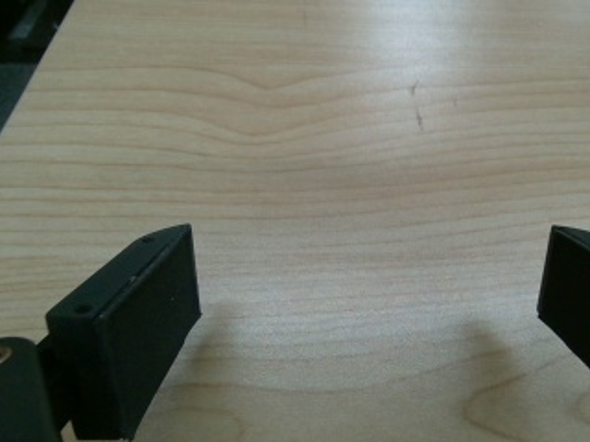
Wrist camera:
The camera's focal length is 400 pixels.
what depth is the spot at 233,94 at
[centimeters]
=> 15.8 centimeters.
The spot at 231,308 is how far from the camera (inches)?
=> 4.5 inches or so.
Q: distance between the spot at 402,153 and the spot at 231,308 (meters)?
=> It comes to 0.078 meters.
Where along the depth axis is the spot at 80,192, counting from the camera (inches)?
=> Close to 5.4 inches.
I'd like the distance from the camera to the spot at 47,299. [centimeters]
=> Roughly 11.8 centimeters.
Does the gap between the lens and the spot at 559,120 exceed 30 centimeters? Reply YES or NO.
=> NO
